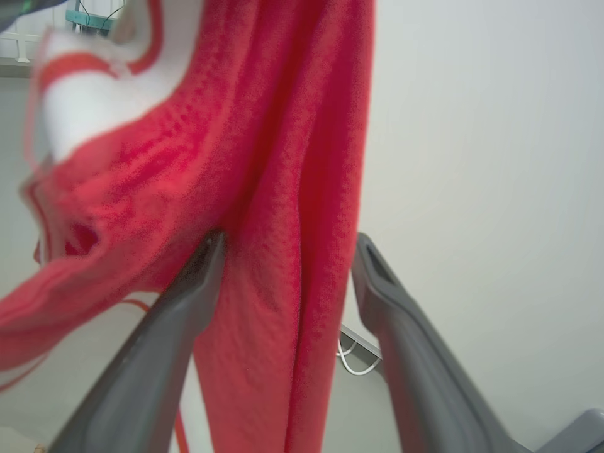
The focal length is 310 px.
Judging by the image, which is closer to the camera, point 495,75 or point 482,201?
point 495,75

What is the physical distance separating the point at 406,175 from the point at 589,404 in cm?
48.6

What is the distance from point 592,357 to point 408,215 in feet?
1.176

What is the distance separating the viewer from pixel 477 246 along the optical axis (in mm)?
521

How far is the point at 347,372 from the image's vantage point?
71.0 centimetres

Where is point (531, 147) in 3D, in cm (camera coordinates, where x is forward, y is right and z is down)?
(44.5, 33.0, -11.4)

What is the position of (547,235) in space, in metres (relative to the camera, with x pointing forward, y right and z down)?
(0.465, 0.368, 0.014)

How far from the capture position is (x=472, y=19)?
1.433ft

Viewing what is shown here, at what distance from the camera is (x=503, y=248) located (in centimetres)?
50.2

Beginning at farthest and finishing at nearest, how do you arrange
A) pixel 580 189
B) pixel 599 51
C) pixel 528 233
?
pixel 528 233
pixel 580 189
pixel 599 51

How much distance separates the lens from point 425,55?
1.577ft

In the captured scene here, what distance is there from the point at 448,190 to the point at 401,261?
15.9 centimetres

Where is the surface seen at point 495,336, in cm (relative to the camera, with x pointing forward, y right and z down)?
(54.7, 34.0, 19.5)

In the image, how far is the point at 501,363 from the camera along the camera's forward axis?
55.5 cm

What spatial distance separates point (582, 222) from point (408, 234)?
0.248 metres

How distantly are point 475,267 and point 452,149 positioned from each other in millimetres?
203

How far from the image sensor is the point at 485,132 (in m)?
0.469

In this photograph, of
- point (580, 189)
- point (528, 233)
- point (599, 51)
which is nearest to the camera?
point (599, 51)

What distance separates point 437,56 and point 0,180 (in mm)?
1201

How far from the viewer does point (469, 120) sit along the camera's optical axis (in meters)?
0.476

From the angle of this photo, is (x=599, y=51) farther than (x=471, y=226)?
No

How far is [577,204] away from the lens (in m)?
0.435
